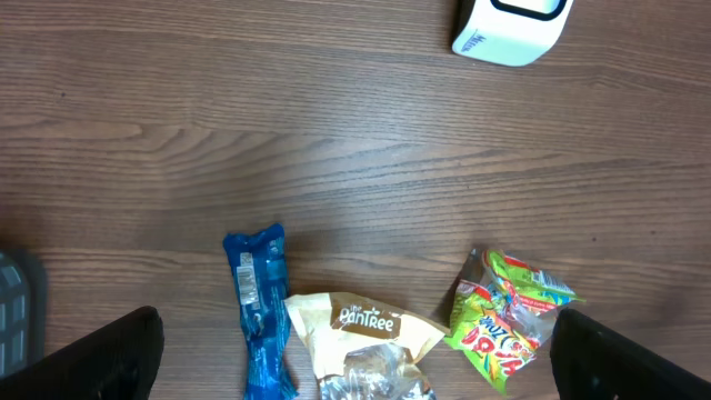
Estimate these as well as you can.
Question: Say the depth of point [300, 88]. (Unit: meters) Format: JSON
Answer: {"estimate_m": 0.366}

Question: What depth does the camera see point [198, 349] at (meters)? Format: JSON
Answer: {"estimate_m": 0.371}

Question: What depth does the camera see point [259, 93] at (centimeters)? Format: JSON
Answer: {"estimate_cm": 36.2}

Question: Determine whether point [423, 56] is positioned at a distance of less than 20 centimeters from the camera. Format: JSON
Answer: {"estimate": false}

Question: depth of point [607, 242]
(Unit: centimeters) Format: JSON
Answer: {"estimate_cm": 42.2}

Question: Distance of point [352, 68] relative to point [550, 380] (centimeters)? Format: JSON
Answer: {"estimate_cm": 42.5}

